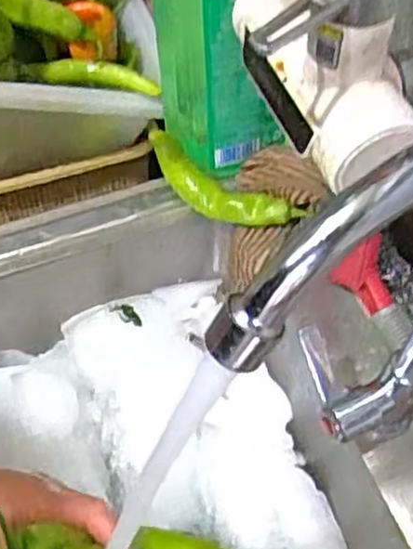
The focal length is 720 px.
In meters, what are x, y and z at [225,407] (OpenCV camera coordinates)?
(0.016, 0.116, 0.625)

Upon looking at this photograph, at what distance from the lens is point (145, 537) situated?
0.431 metres

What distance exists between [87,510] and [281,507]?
0.236m

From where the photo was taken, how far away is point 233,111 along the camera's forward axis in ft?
1.807

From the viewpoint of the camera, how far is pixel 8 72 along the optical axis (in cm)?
58.9

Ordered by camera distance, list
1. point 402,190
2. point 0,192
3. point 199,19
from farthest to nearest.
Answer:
point 0,192 > point 199,19 > point 402,190

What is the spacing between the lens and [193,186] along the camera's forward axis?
1.905 ft

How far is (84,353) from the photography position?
657mm

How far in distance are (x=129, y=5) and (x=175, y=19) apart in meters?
0.257

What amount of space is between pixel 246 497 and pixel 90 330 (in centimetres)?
20.1

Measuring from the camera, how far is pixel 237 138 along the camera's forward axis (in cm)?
57.4

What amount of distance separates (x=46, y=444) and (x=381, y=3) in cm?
41.6

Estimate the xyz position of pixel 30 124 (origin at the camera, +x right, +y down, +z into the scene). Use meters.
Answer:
(-0.148, -0.126, 0.592)

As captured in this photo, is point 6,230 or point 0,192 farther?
point 0,192

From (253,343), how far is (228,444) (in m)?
0.394

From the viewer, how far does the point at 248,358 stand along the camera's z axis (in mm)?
251

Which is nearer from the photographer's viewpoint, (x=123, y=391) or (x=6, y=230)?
(x=6, y=230)

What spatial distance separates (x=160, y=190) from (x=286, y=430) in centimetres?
23.0

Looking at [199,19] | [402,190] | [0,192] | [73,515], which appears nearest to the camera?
[402,190]

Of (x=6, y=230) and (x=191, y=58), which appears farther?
(x=6, y=230)

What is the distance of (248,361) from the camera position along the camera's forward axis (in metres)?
0.251

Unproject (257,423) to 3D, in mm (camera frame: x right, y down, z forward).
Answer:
(43, 128, 619)

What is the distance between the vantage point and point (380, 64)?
1.255ft
